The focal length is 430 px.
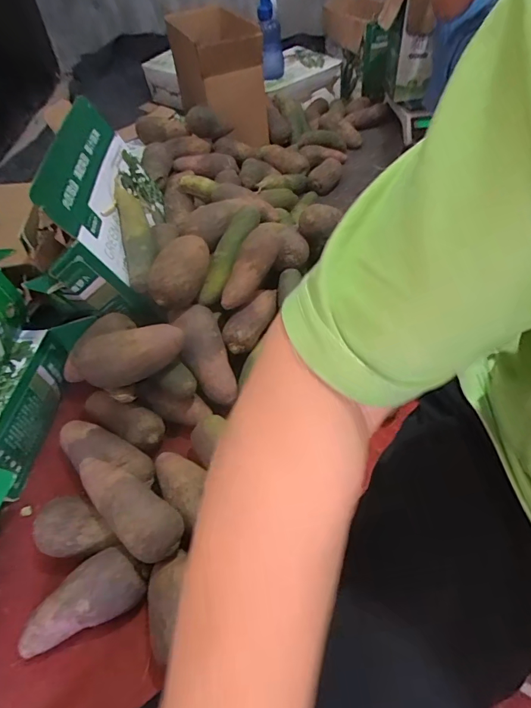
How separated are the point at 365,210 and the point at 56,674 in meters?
0.668

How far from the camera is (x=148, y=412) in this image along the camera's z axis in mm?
736

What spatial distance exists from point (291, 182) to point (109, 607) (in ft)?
3.491

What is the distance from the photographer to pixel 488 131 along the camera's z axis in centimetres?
15.5

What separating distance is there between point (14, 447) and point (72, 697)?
362 millimetres

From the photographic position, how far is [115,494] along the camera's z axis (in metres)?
0.576

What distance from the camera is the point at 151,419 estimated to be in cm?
72.4

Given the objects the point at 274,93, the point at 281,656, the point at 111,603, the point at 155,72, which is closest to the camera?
the point at 281,656

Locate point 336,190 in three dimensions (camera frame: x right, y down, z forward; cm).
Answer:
(20.3, -47.0, 123.7)

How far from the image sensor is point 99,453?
2.249ft

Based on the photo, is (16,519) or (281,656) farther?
(16,519)

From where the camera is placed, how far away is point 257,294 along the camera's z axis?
0.808 m

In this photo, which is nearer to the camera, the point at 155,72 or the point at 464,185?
the point at 464,185

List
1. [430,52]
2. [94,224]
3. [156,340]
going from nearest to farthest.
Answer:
[156,340] → [94,224] → [430,52]

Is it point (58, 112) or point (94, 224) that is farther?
point (58, 112)

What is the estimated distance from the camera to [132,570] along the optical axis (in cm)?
56.3

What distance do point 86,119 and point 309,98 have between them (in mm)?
1071

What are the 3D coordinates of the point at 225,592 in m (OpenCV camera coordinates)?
(-0.015, 0.092, 0.165)

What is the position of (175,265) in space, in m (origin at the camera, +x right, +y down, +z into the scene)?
(-0.149, -0.147, 0.715)

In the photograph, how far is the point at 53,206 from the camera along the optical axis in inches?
25.92

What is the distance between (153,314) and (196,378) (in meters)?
0.178

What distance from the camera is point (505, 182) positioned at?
6.01 inches

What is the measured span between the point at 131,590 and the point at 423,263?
1.871 ft
